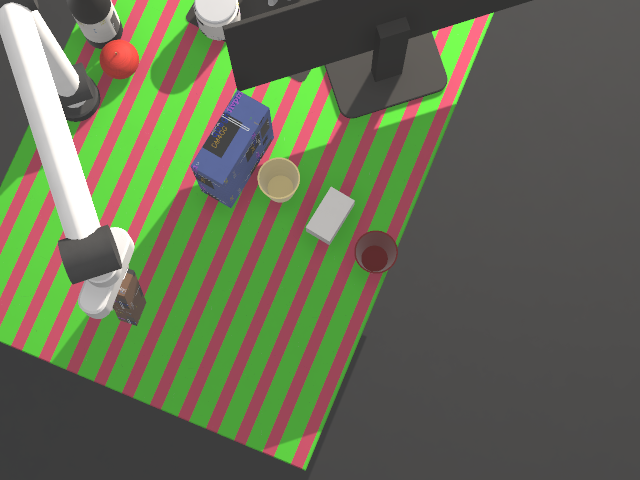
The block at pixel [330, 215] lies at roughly 2.57 m from the camera.
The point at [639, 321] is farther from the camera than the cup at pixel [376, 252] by 0.76 m.
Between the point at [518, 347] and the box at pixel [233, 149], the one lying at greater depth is the point at [518, 347].
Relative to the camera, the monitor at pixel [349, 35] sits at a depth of 2.39 m.
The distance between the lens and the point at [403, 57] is 2.53 m.
